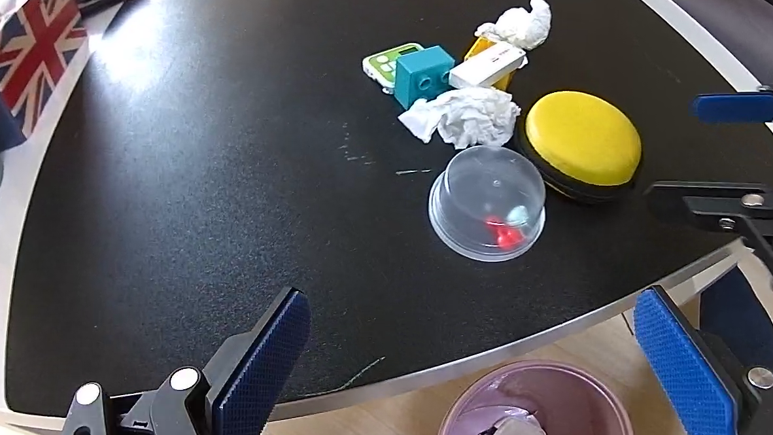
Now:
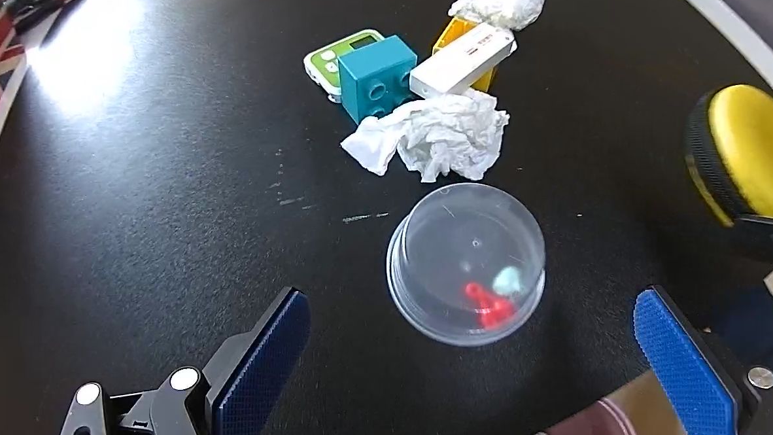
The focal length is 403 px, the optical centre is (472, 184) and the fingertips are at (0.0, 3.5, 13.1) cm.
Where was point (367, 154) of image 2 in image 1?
[417, 126]
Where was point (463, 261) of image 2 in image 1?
[486, 200]
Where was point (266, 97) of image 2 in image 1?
[327, 88]
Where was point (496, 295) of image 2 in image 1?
[509, 226]
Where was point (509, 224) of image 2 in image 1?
[520, 174]
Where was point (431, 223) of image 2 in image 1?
[465, 167]
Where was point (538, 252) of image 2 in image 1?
[541, 196]
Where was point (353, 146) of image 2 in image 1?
[407, 120]
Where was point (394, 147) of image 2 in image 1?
[436, 123]
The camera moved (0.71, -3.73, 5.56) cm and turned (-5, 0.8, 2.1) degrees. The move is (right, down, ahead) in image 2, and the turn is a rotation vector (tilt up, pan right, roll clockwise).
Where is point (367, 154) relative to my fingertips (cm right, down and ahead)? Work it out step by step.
In image 1: (417, 126)
Lens distortion: small
With the camera's turn undone = (417, 126) rotated by (5, -0.8, -2.1) degrees = (408, 92)
Parallax in y = 92 - 154 = -62 px
Pixels from centre = 92 - 184 = -92 px
Depth = (focal length * move down - pixels from centre * move ahead) / parallax = (403 * (-3.73) - (-92) * 5.56) / (-62) = (-1503.19 - (-511.52)) / (-62) = -991.67 / (-62) = 16.0 cm
Right of the camera = (x - centre x) * depth / focal length = (367 - 472) * 16.0 / 403 = -4.2 cm
Down from the camera = (y - centre y) * depth / focal length = (154 - 184) * 16.0 / 403 = -1.2 cm
Offset = (right, down, depth) - fingertips = (-4.2, -1.2, 16.0) - (0.0, 3.5, 13.1) = (-4.2, -4.7, 2.9) cm
Would the fingertips close on that exact spot? no
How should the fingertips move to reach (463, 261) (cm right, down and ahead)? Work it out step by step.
In image 1: (486, 200)
Lens distortion: small
With the camera's turn undone = (486, 200) rotated by (5, -0.8, -2.1) degrees = (480, 164)
Parallax in y = 164 - 261 = -97 px
Pixels from centre = 164 - 184 = -20 px
Depth = (focal length * move down - pixels from centre * move ahead) / parallax = (403 * (-3.73) - (-20) * 5.56) / (-97) = (-1503.19 - (-111.2)) / (-97) = -1391.99 / (-97) = 14.4 cm
Right of the camera = (x - centre x) * depth / focal length = (463 - 472) * 14.4 / 403 = -0.3 cm
Down from the camera = (y - centre y) * depth / focal length = (261 - 184) * 14.4 / 403 = 2.8 cm
Offset = (right, down, depth) - fingertips = (-0.3, 2.8, 14.4) - (0.0, 3.5, 13.1) = (-0.3, -0.7, 1.3) cm
Would the fingertips close on that exact spot? maybe
